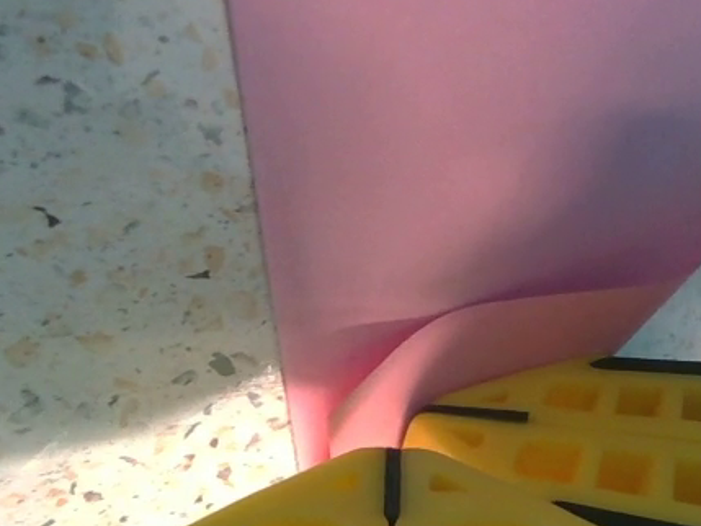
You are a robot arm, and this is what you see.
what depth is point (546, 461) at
106 millimeters
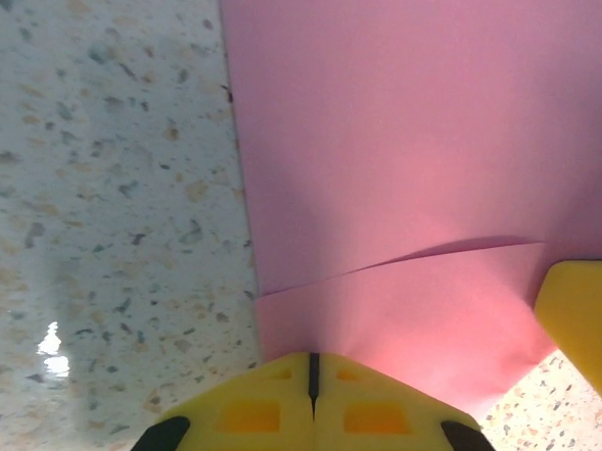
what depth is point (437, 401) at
68 millimeters
